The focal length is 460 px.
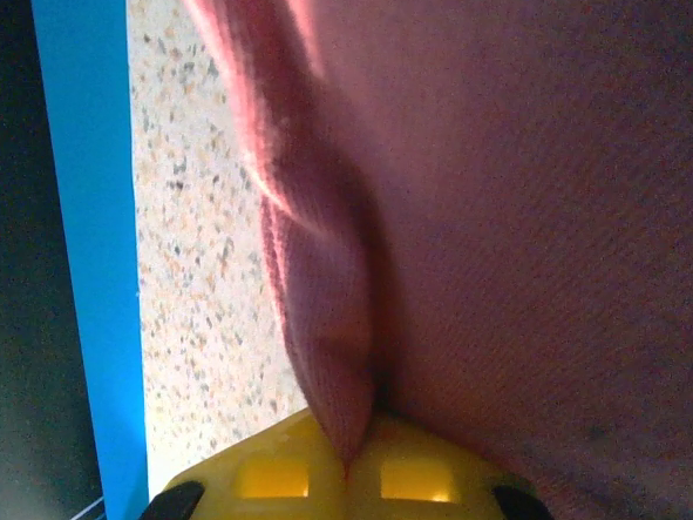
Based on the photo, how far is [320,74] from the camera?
0.079 metres

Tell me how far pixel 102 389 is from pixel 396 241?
216 millimetres

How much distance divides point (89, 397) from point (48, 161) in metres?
0.133

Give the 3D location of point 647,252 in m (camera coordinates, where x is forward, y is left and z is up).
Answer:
(0.065, -0.043, 0.001)

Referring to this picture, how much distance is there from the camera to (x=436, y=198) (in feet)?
0.253

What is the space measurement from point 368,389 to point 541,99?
5.7cm

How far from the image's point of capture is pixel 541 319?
7.6 centimetres

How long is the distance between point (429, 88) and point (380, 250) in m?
0.029

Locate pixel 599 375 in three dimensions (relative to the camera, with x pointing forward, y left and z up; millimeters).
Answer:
(74, -41, -19)

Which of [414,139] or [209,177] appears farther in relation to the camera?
[209,177]

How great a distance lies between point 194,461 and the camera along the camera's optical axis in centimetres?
16.9

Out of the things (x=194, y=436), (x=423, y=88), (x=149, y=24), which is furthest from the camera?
(x=194, y=436)

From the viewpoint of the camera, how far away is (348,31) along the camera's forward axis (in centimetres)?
7.4

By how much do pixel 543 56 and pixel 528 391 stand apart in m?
0.055

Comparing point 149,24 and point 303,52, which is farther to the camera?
point 149,24

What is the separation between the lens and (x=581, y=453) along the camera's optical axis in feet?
0.263

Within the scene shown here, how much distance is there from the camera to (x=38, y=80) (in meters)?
0.162

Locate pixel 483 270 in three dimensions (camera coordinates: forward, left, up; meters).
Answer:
(0.078, -0.023, -0.002)

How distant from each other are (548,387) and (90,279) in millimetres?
192

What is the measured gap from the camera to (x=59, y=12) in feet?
0.479

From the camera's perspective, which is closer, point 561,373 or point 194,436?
point 561,373

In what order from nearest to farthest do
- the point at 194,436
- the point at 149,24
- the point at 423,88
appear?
1. the point at 423,88
2. the point at 149,24
3. the point at 194,436

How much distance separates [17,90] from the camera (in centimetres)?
15.8
